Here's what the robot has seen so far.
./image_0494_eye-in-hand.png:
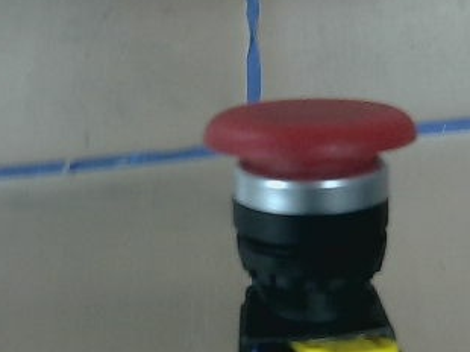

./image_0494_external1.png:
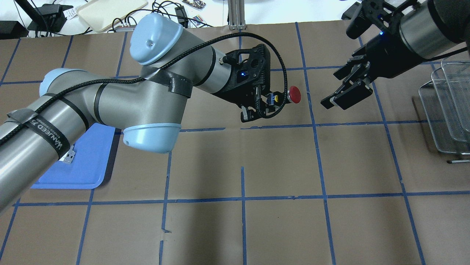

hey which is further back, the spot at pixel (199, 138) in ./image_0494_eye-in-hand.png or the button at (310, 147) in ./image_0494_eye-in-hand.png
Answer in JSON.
{"result": "spot at pixel (199, 138) in ./image_0494_eye-in-hand.png"}
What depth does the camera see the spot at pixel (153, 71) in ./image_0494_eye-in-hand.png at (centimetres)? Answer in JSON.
{"result_cm": 52.0}
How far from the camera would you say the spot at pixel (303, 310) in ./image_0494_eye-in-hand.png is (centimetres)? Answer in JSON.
{"result_cm": 12.7}
